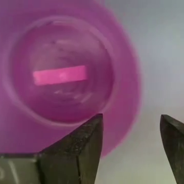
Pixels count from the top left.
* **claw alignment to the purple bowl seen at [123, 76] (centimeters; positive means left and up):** [+0.4, +1.8]
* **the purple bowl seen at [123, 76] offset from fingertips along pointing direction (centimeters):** 4.2
